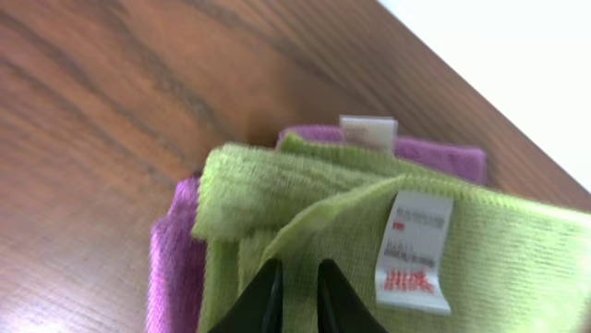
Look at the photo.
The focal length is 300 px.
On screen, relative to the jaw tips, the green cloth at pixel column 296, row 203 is higher.
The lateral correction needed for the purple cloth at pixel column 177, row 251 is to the left.
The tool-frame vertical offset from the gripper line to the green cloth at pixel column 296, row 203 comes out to 0.006 m up.
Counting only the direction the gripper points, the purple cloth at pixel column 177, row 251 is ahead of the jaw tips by 0.021 m.
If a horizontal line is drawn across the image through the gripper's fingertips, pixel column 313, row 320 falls below it.
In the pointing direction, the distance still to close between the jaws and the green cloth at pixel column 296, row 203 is 0.032 m.
